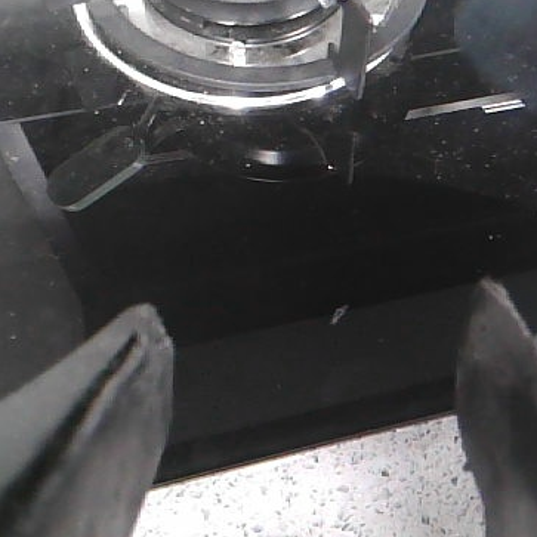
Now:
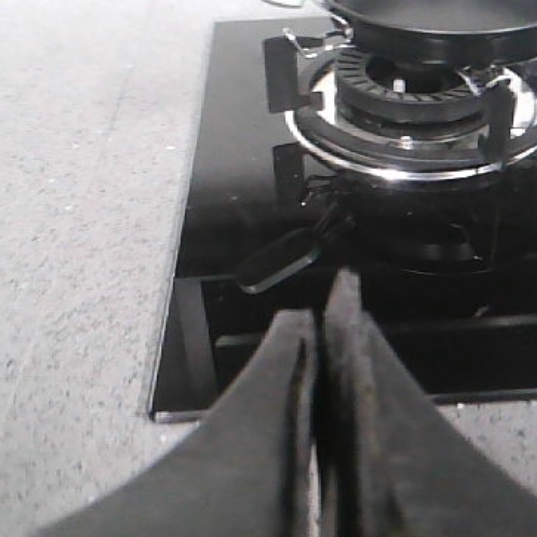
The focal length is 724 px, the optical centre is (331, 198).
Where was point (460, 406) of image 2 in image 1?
[319, 449]
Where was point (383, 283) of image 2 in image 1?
[221, 277]
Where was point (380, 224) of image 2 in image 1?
[213, 181]
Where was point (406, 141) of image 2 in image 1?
[237, 48]
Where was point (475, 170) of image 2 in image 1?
[326, 87]
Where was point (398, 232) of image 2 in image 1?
[236, 194]
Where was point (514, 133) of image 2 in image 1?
[371, 23]
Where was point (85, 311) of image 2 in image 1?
out of view
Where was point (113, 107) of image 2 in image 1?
out of view
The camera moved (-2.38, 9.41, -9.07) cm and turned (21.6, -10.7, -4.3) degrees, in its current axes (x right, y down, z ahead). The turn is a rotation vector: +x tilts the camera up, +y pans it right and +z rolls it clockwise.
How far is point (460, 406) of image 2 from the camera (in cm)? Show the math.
Match in image 1: (319, 449)
Lens distortion: small
Corrected for the turn = (319, 449) rotated by (-21.6, 10.7, 4.3) degrees = (435, 832)
Shift in y = 832 − 406 = 426 px
Pixels from centre = 832 − 198 = 634 px
Depth = (focal length × move down − pixels from centre × move ahead) / shift = (724 × 9.41 − 634 × (-9.07)) / 426 = (6812.84 − (-5750.38)) / 426 = 12563.22 / 426 = 29.5 cm
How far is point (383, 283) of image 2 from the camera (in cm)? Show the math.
Match in image 1: (221, 277)
Lens distortion: small
Corrected for the turn = (221, 277) rotated by (-21.6, 10.7, 4.3) degrees = (336, 573)
Shift in y = 573 − 283 = 290 px
Pixels from centre = 573 − 198 = 375 px
Depth = (focal length × move down − pixels from centre × move ahead) / shift = (724 × 9.41 − 375 × (-9.07)) / 290 = (6812.84 − (-3401.25)) / 290 = 10214.09 / 290 = 35.2 cm
